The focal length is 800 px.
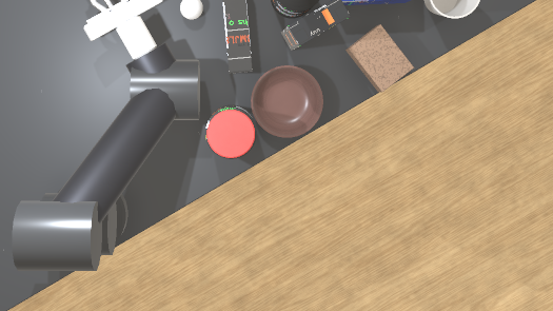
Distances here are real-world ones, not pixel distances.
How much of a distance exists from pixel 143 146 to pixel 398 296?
4.326ft

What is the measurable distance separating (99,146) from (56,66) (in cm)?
25.0

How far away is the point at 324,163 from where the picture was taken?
231.8cm

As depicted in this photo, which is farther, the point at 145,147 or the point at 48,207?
the point at 145,147

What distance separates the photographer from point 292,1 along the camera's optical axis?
120.4cm

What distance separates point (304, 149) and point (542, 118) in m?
0.681

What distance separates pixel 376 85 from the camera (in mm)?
1391

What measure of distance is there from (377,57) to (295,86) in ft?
0.496

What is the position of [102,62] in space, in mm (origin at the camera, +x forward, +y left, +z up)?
(1396, 306, 163)

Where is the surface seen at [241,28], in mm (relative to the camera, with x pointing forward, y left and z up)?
(1315, 57, 208)

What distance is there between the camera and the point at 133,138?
1.235m

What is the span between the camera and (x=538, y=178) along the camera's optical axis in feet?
7.723

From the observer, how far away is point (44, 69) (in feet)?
4.567

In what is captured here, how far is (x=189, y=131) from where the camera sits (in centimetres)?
141.6

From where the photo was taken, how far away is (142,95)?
1.285 meters

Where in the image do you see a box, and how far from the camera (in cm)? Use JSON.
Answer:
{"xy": [379, 58], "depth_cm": 137.6}
